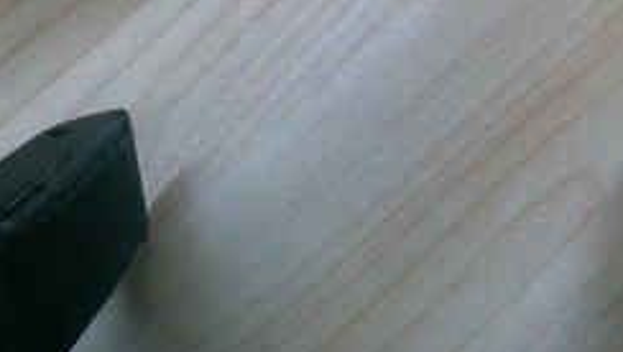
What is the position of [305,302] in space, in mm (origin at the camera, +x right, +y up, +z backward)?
(-1, -21, -94)

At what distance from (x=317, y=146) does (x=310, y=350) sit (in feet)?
0.115

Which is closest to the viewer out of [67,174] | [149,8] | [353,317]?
[67,174]

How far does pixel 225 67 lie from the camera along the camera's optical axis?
109 mm

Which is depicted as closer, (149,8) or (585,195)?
(585,195)

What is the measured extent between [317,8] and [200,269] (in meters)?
0.055

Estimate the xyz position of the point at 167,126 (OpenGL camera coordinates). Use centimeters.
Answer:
(-2.6, 0.9, -10.6)

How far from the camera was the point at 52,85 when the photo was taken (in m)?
0.111

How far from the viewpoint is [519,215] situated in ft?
0.308

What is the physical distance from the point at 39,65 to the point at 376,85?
66 millimetres

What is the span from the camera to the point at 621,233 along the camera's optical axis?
3.59 inches

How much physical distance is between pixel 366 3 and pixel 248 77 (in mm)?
28

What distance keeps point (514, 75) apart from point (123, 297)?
3.16 inches

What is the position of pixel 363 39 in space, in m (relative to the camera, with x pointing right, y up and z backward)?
(0.011, 0.027, -0.108)

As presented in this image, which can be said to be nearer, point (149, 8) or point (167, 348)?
point (167, 348)

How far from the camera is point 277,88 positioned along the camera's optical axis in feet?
0.349

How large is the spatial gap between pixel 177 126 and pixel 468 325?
0.206ft

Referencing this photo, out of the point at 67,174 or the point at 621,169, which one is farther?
the point at 621,169

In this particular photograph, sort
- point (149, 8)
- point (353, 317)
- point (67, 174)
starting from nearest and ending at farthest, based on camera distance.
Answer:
point (67, 174)
point (353, 317)
point (149, 8)

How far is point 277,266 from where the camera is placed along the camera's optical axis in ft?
0.315

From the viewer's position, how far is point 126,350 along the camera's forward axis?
9.5 cm

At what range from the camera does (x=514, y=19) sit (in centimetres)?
10.6

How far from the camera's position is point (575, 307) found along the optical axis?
8.8 centimetres
